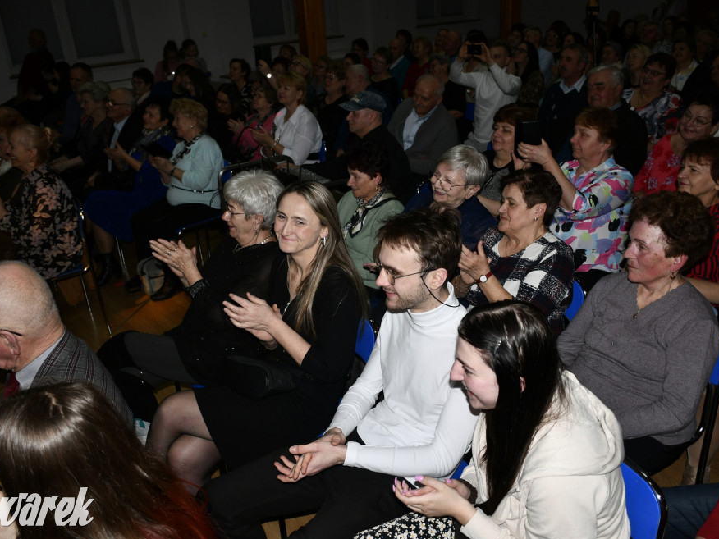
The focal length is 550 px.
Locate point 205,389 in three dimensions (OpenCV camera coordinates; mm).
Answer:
(-587, 459, 2136)

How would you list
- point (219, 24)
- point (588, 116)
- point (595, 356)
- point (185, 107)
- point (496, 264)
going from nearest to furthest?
1. point (595, 356)
2. point (496, 264)
3. point (588, 116)
4. point (185, 107)
5. point (219, 24)

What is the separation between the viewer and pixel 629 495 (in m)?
1.34

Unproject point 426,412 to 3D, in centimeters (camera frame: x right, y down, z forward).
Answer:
(21, 45, 174)

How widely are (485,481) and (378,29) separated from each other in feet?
36.4

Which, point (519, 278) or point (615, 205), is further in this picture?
point (615, 205)

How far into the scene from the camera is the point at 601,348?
6.32 ft

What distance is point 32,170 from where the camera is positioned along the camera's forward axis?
3.38m

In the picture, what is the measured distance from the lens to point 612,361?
1895 mm

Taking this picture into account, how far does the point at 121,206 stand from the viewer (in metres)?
4.37

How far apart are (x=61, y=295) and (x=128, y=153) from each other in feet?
4.24

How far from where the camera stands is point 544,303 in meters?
2.10

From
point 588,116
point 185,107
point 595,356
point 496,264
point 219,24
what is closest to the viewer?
point 595,356

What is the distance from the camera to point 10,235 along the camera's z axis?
136 inches

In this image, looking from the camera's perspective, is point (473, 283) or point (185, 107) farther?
point (185, 107)

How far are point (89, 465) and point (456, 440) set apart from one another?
0.95m

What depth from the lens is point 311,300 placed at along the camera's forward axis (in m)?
2.10

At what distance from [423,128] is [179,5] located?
279 inches

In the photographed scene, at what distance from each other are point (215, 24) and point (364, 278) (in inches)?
328

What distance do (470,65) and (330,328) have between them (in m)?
3.85

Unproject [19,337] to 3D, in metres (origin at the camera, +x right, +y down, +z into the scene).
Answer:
(-1.04, 0.21, 1.74)

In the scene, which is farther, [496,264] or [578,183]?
[578,183]

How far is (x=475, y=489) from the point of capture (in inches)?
60.6
